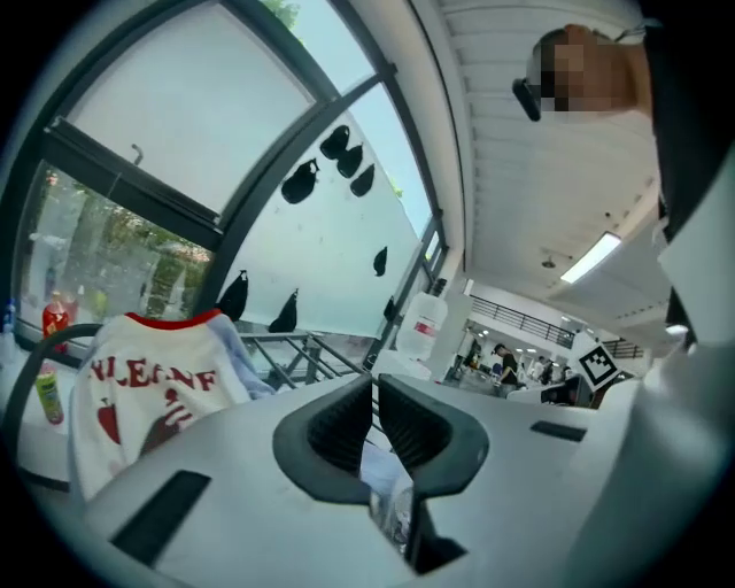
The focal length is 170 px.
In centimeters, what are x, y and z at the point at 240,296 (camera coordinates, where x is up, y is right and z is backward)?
(-2.4, -58.2, -66.3)

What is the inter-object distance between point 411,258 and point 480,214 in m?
1.291

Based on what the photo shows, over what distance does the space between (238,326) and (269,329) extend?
0.557 ft

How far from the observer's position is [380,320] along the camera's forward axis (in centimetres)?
189.9

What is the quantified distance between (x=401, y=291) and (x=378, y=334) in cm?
55.9

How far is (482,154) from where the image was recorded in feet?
4.238

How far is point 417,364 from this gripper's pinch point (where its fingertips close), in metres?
1.104

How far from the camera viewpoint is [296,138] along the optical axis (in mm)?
537

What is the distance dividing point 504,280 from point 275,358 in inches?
164.34

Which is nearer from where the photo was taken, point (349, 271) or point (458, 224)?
point (349, 271)

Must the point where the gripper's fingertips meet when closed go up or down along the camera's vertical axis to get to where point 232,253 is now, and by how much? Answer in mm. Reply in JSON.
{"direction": "up", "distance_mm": 194}

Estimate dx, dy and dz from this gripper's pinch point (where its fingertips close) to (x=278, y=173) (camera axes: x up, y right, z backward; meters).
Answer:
(0.513, -0.372, -0.443)

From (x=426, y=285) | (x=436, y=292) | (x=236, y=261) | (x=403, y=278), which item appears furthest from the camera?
(x=426, y=285)

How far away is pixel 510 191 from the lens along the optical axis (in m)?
1.486

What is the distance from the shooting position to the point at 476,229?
2457 millimetres

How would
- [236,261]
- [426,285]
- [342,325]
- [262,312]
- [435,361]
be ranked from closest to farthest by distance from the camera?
[236,261]
[262,312]
[342,325]
[435,361]
[426,285]

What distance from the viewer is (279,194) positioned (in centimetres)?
66.5

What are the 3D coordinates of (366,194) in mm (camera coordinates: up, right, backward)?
(656, -33, -1084)

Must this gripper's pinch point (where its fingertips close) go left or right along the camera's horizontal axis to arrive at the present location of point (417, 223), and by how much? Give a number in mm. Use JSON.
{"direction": "right", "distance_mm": 506}

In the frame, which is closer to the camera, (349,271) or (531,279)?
(349,271)

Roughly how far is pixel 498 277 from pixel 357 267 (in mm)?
3506

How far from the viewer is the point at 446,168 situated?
1.412 m

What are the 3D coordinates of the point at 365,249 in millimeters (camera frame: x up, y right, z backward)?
(315, -46, -1283)

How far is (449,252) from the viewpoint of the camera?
2823 millimetres

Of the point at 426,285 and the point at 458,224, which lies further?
the point at 426,285

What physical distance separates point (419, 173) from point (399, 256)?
886mm

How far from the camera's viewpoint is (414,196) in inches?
62.93
